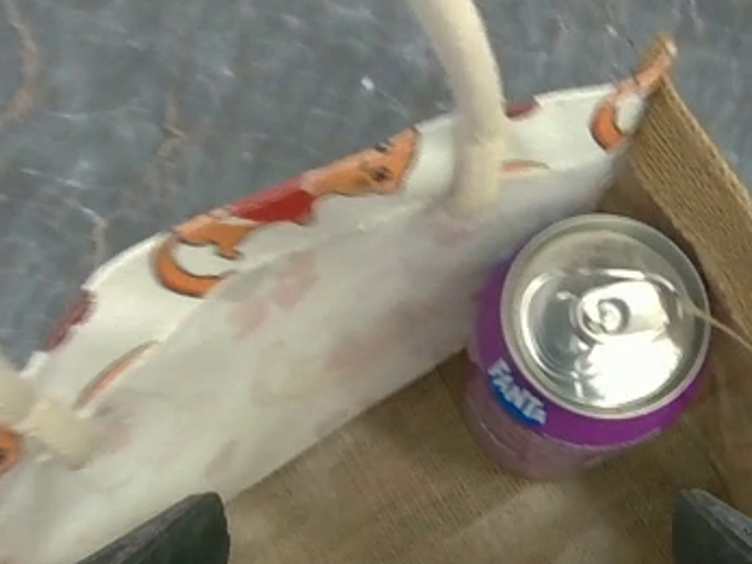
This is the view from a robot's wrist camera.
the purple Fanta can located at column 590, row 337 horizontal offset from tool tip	right by 0.04 m
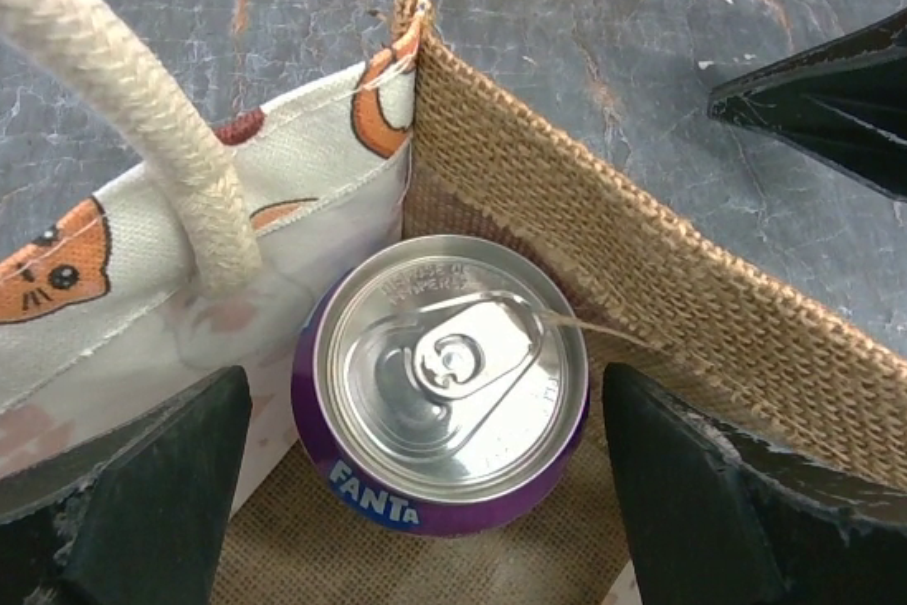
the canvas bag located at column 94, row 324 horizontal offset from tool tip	left by 0.05 m
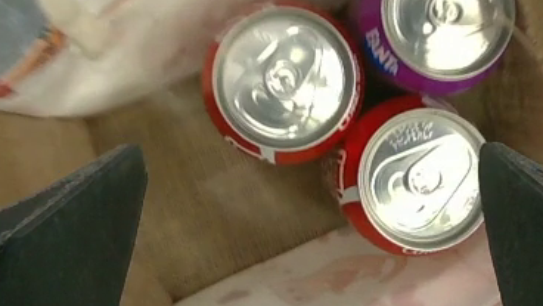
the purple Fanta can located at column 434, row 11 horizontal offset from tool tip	right by 0.05 m
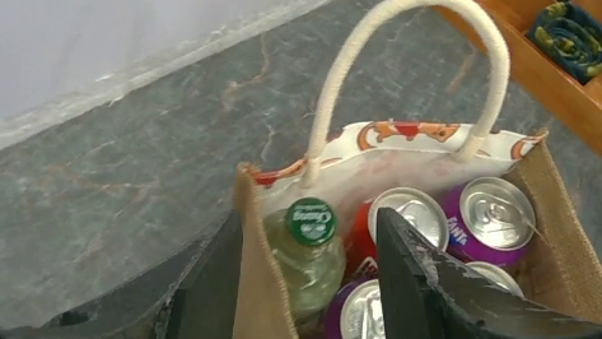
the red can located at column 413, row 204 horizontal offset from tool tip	right by 0.07 m
